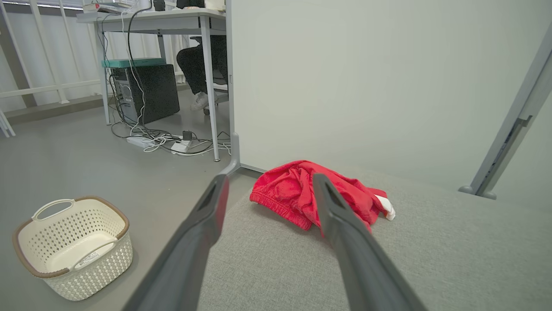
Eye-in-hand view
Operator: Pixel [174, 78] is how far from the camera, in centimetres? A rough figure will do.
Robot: 212 centimetres
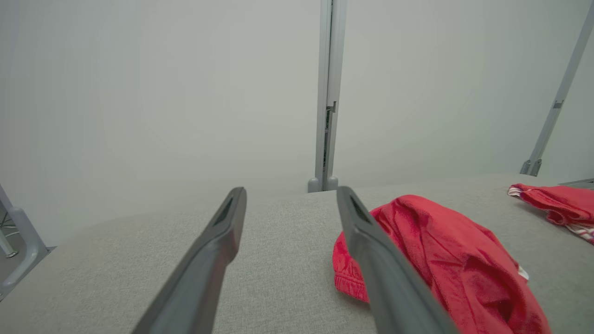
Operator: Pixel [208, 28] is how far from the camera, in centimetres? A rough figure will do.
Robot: 56 centimetres
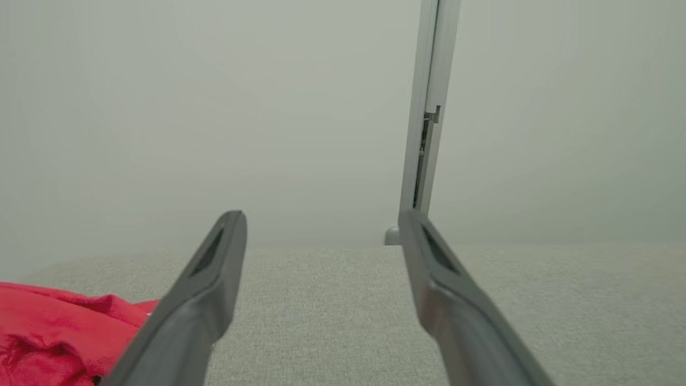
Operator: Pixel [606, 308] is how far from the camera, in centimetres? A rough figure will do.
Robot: 37 centimetres
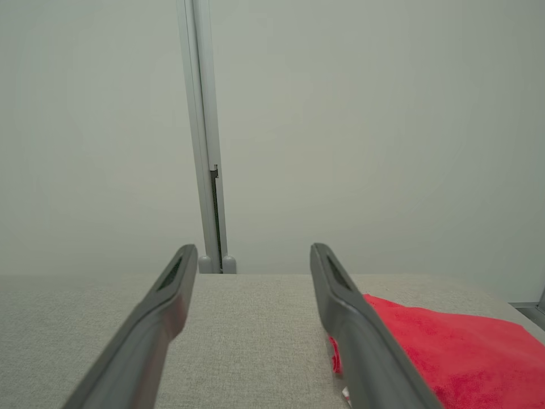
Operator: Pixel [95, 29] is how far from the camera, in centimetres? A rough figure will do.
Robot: 63 centimetres
